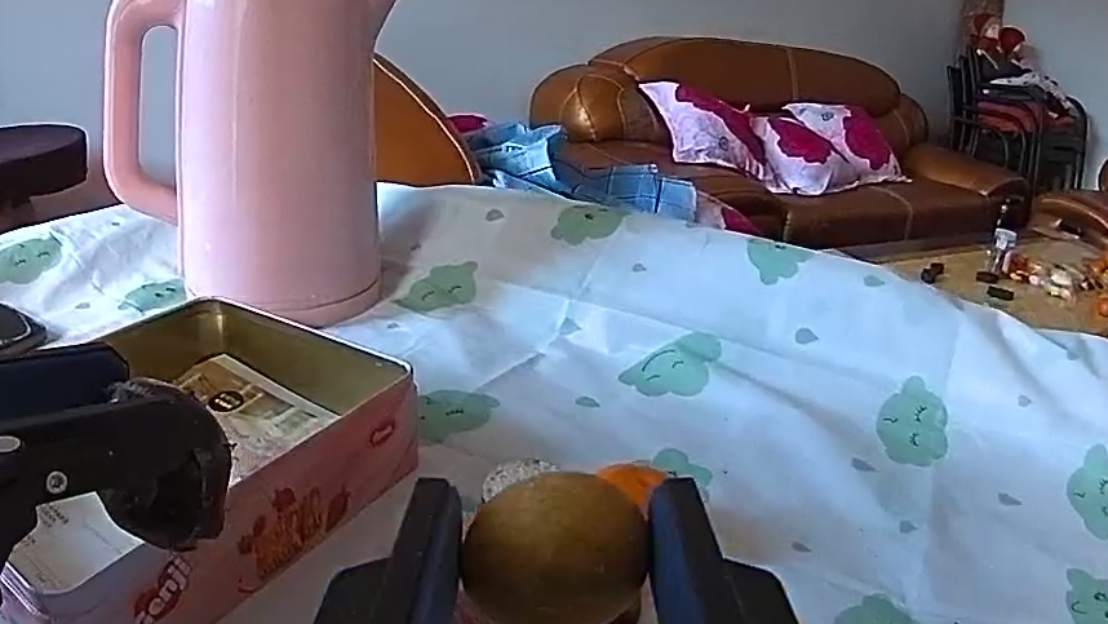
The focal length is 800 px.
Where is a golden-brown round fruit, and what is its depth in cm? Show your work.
Pixel: (555, 552)
Edges: (476, 513), (635, 593)
Size in the image = √((635 - 476)² + (593 - 513)²) = 178 px
Real size ≈ 2.6 cm
Depth = focal length × real size / size in the image = 800 × 2.6 / 178 = 11.7 cm
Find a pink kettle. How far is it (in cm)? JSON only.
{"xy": [269, 197], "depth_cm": 46.1}
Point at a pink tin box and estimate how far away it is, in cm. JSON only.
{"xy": [97, 600], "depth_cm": 20.2}
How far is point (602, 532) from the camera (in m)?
0.111
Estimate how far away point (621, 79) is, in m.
2.727
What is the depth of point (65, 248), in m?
0.521
